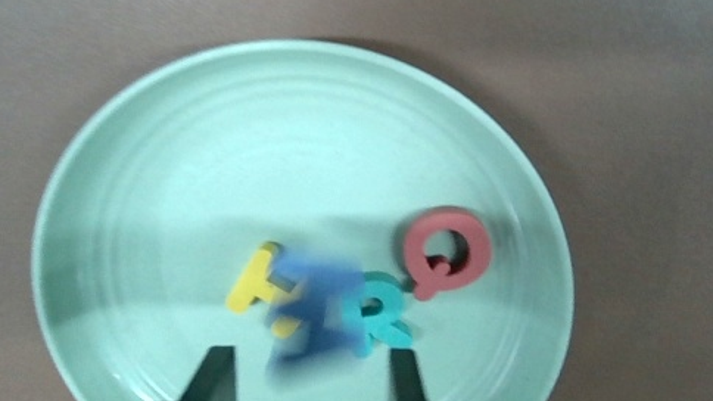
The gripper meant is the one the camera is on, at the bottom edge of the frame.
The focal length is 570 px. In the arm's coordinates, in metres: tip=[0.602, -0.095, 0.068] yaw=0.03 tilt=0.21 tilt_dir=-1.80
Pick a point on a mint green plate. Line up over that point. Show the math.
Mint green plate: at (314, 145)
Where the gripper would land: (328, 289)
Gap right in the image ≈ -0.004 m
Gap up in the image ≈ 0.058 m
Image right, in the arm's axes = (cos(yaw), sin(yaw)) = (cos(0.03), sin(0.03)) = (1.000, 0.030)
Image up, in the arm's axes = (-sin(yaw), cos(yaw)) = (-0.030, 1.000)
Move = gap right × image right + gap up × image up = -0.004 × (1.000, 0.030) + 0.058 × (-0.030, 1.000) = (-0.006, 0.058) m
Target = tip + move = (0.602, -0.095) + (-0.006, 0.058) = (0.596, -0.037) m
Distance to move = √((-0.006)² + 0.058²) = 0.058 m
Already lined up (within 0.02 m)? 0.058 ≥ 0.02, so no
